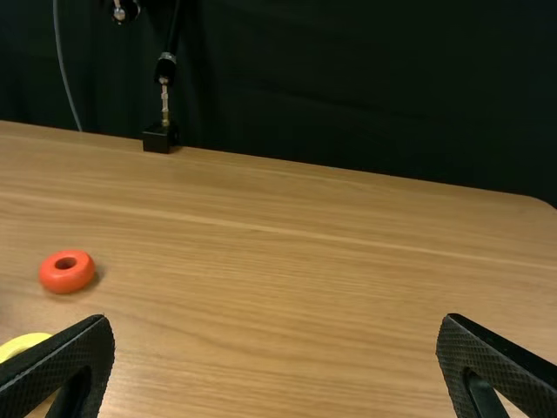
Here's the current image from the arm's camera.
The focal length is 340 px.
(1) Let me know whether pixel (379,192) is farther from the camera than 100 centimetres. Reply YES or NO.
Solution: NO
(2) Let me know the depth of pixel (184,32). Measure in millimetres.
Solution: 630 millimetres
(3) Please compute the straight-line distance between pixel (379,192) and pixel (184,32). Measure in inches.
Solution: 18.2 inches
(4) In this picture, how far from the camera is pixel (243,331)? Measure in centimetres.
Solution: 28.4 centimetres
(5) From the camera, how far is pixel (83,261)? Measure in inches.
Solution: 12.0 inches
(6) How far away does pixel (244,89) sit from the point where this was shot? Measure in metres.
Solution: 0.666 metres
